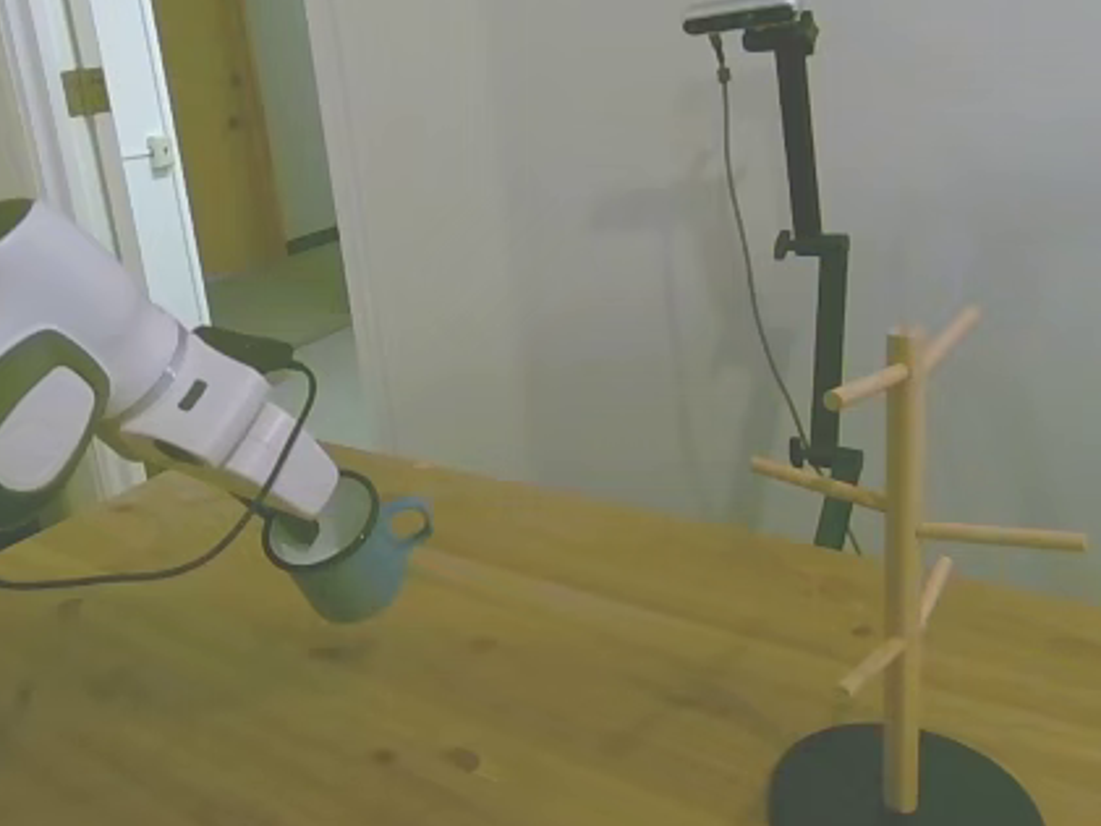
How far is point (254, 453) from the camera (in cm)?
62.4
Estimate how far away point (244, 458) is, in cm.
62.1
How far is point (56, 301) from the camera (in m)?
0.567
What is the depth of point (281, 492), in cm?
63.3
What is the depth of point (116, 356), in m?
0.601
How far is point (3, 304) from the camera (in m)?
0.550
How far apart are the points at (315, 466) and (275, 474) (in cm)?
3.0
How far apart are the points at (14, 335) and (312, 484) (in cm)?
20.3
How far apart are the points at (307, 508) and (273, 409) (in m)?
0.068
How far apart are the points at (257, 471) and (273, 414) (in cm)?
3.7
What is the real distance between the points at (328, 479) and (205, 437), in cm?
9.1
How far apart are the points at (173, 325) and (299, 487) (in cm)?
12.8
